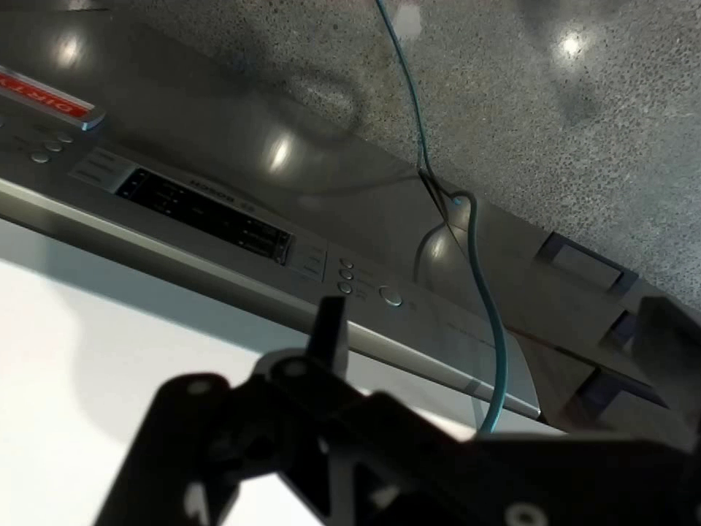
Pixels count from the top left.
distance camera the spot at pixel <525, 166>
Roughly 114.3 cm.
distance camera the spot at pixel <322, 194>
Roughly 62.1 cm.
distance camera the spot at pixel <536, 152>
Roughly 112.9 cm.
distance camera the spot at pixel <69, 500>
Roughly 37.5 cm.
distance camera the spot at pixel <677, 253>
Roughly 125.6 cm.
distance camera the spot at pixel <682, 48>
Roughly 104.4 cm.
